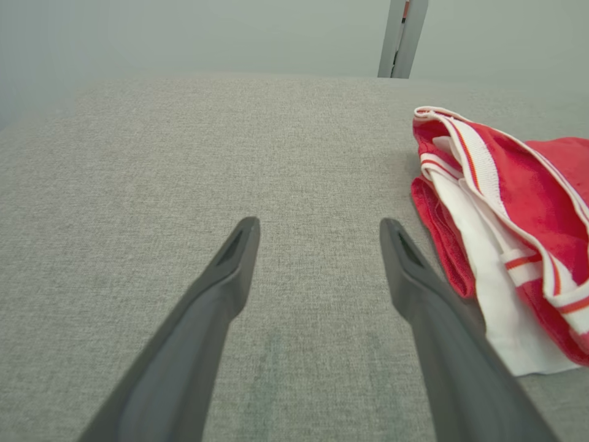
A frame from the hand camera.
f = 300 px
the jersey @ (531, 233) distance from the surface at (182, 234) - 20.4 cm
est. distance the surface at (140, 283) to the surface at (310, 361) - 9.9 cm
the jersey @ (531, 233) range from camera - 15.8 cm
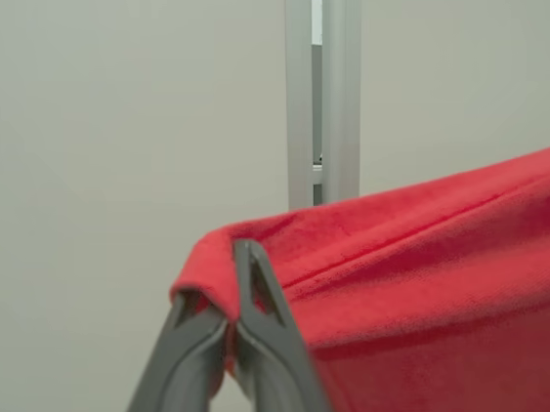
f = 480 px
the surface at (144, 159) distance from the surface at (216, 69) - 10.6 cm
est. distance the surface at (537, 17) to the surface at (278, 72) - 28.6 cm
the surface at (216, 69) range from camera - 43.8 cm
